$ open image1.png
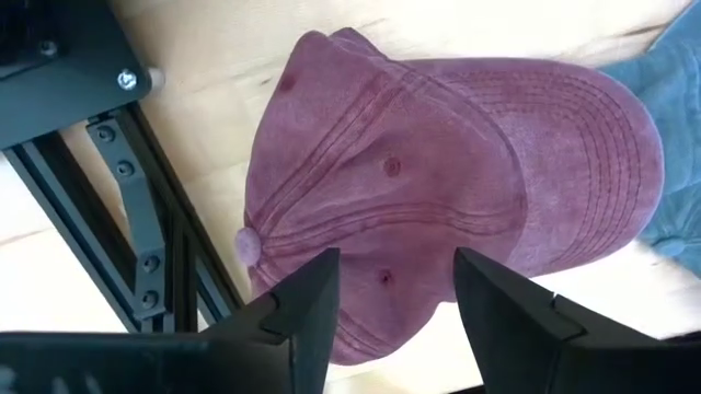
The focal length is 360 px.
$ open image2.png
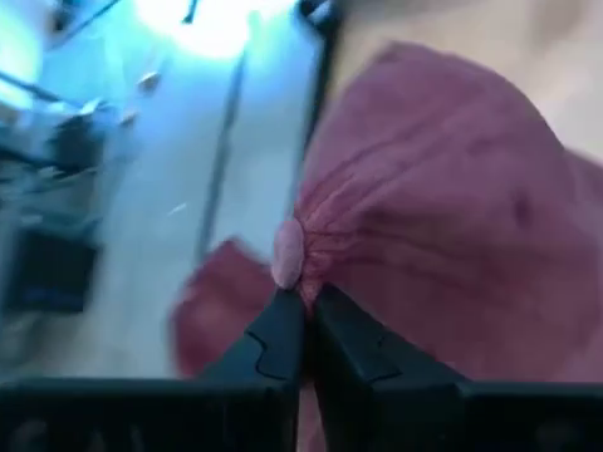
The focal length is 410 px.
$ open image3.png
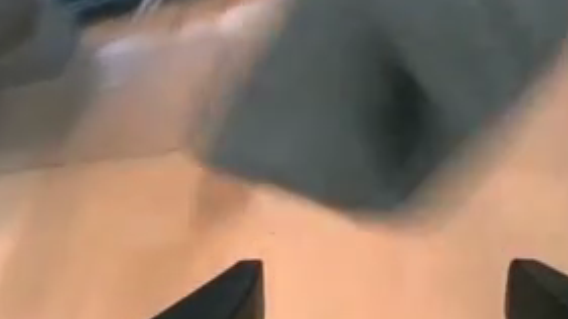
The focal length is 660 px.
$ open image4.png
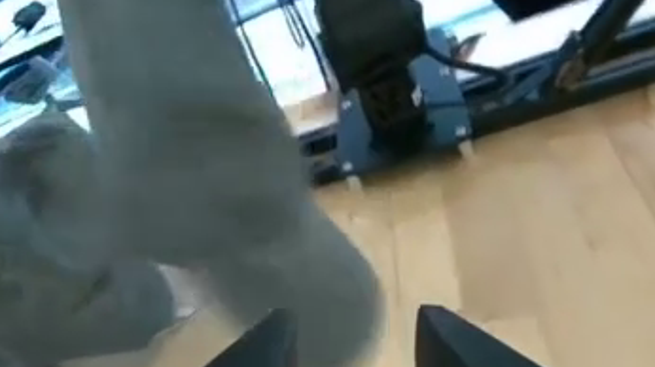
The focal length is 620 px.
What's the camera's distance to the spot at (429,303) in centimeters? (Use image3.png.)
32.7
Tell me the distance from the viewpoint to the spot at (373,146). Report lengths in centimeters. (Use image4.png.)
58.0
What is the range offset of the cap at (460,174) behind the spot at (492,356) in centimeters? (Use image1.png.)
8.1
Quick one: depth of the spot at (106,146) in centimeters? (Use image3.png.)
51.9
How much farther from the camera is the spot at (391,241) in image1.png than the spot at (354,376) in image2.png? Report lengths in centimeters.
9.9
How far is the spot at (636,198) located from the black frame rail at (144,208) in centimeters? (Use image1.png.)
26.9
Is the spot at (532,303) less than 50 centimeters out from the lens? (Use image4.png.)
Yes
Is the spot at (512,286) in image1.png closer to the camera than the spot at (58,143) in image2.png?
Yes
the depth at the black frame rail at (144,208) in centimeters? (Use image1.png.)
19.7
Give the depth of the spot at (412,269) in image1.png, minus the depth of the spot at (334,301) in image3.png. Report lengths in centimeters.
-18.0
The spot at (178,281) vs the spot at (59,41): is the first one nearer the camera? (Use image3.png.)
Yes
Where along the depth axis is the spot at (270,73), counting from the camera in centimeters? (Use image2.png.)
206.4
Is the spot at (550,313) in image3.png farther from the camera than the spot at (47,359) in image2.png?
No
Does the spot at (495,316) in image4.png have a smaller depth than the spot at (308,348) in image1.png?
No
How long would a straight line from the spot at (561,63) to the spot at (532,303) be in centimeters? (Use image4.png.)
22.3
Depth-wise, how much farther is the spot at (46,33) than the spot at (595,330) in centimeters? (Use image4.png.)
131.1
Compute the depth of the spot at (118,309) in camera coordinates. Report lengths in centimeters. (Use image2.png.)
235.2
